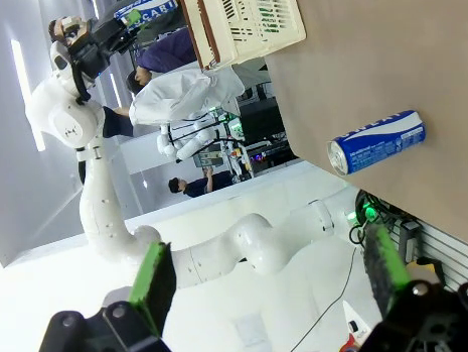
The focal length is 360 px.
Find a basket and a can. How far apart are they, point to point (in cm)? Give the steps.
Basket: at (239, 1), depth ≈ 71.1 cm
Can: at (386, 137), depth ≈ 46.4 cm
Difference across the image ≈ 36.3 cm
Depth difference = 71.1 - 46.4 = 24.7 cm
Straight-line distance = √(difference across the image² + depth difference²) = √(36.3² + 24.7²) = 43.9 cm
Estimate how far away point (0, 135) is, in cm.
230.9
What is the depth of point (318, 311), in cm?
132.6
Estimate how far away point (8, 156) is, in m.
2.362
